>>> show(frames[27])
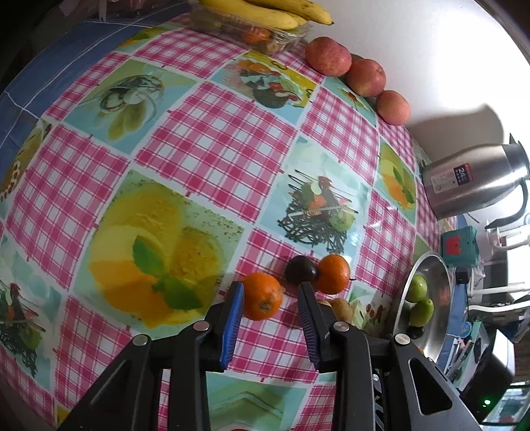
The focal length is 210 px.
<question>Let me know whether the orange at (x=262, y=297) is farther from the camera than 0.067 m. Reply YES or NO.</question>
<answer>YES</answer>
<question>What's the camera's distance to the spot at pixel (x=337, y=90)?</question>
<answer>0.288 m from the camera.</answer>
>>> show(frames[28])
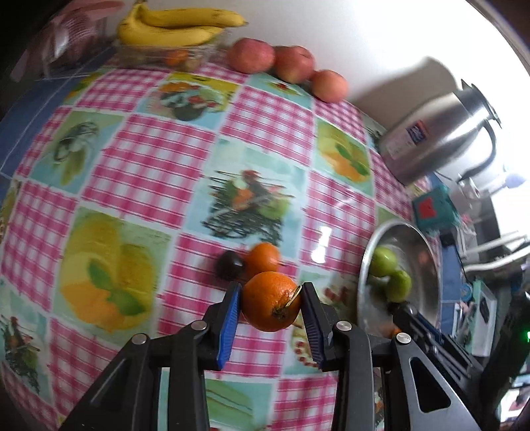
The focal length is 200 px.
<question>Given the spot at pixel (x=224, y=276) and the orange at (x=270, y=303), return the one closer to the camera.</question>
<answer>It's the orange at (x=270, y=303).</answer>
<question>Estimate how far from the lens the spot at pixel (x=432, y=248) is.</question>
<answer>0.343 m from the camera.</answer>
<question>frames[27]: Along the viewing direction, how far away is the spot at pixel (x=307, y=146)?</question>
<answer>0.222 m.</answer>
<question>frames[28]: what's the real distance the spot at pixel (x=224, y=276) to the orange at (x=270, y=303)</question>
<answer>Estimated: 0.078 m.</answer>
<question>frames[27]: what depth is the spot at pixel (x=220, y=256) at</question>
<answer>Estimated at 0.160 m.</answer>
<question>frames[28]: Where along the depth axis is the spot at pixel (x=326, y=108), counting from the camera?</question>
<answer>About 0.318 m.</answer>
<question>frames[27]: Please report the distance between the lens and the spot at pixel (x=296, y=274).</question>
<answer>It's 0.163 m away.</answer>
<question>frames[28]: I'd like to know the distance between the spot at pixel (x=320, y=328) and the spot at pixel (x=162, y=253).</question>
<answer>Roughly 0.150 m.</answer>
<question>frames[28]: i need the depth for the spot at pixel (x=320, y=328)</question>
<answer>Looks like 0.072 m.</answer>
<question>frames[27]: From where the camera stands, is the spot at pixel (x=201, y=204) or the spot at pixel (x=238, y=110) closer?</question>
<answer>Pretty sure it's the spot at pixel (x=201, y=204).</answer>
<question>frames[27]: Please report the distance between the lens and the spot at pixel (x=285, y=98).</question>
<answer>0.229 m.</answer>
